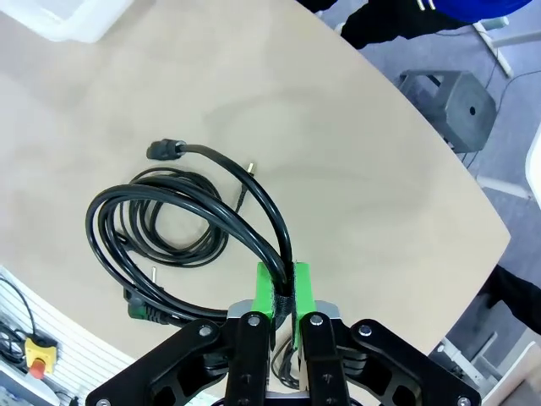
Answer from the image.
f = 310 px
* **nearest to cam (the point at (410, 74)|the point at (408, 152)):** the point at (408, 152)
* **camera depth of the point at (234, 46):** 359 mm
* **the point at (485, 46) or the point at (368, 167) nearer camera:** the point at (368, 167)
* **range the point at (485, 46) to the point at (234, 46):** 1811 mm
